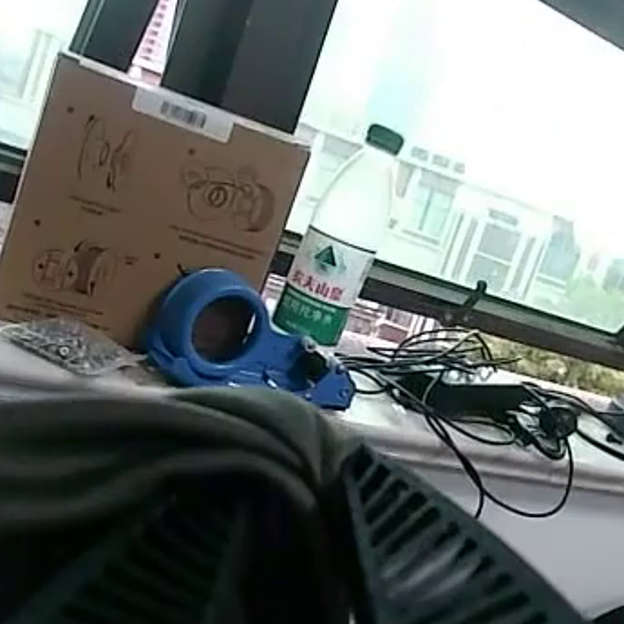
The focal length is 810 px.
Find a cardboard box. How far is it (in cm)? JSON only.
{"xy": [141, 216], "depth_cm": 60.5}
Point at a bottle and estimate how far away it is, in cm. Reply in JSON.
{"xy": [340, 228], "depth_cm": 71.5}
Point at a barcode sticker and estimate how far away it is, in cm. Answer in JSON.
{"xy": [183, 116], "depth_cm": 59.8}
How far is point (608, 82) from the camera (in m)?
0.96
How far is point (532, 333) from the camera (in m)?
1.00
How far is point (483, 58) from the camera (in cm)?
89.0
